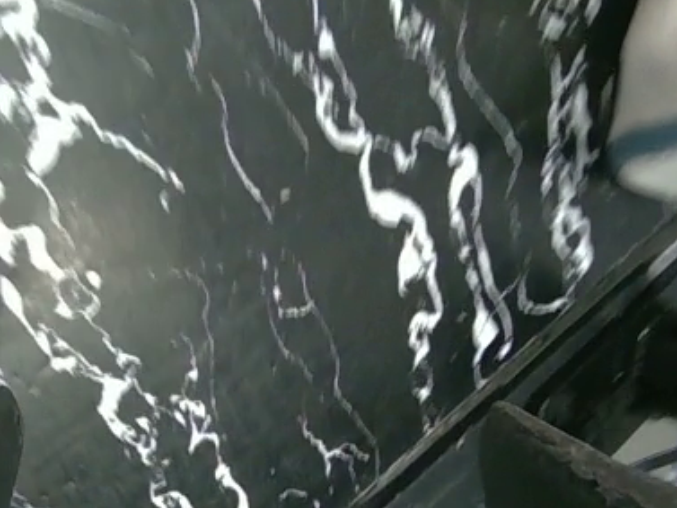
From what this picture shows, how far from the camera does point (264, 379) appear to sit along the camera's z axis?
28.9 cm

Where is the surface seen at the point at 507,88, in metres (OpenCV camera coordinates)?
(0.074, -0.073, 0.362)

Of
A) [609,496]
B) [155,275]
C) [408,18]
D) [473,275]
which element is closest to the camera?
[609,496]

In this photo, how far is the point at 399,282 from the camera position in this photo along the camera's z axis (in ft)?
1.084

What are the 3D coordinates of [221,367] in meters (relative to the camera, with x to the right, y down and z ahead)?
(-0.042, 0.041, 0.275)

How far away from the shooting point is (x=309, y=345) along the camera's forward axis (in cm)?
30.2

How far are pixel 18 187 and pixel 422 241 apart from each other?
173mm

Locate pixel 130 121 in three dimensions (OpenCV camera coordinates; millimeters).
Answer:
(-66, -42, 245)

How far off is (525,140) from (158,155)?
0.621 ft

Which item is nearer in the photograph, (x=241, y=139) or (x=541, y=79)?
(x=241, y=139)

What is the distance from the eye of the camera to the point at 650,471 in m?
0.486

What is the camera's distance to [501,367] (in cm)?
38.1

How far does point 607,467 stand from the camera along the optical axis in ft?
0.358

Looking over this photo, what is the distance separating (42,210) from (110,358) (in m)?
0.053

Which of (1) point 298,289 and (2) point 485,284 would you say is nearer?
(1) point 298,289

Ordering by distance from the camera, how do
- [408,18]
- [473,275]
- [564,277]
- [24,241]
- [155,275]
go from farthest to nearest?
[564,277], [473,275], [408,18], [155,275], [24,241]

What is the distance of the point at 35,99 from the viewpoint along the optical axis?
0.224 m

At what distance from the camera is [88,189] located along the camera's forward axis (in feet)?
0.778

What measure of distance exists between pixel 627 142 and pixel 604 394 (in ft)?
0.466

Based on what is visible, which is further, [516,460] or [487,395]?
[487,395]

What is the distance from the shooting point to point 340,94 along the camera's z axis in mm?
300

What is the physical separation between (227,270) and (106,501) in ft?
0.295

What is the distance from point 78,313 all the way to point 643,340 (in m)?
0.327
